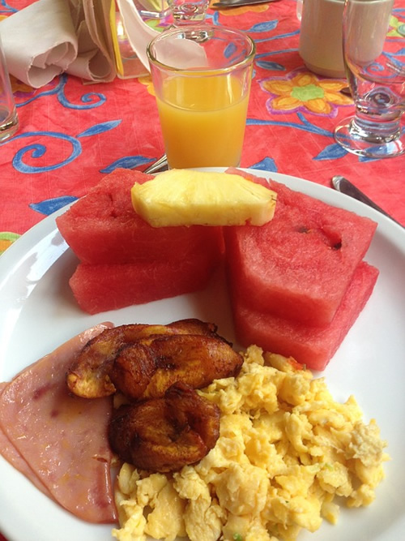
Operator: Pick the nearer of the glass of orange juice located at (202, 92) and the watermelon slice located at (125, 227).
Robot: the watermelon slice
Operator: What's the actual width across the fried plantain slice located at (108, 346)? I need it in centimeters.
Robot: 3 centimeters
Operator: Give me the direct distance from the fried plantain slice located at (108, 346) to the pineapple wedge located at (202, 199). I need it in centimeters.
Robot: 9 centimeters
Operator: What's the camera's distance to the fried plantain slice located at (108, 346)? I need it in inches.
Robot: 16 inches
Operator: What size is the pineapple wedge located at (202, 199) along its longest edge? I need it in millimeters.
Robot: 76 millimeters
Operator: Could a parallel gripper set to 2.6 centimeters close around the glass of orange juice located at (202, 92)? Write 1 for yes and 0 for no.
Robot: 0
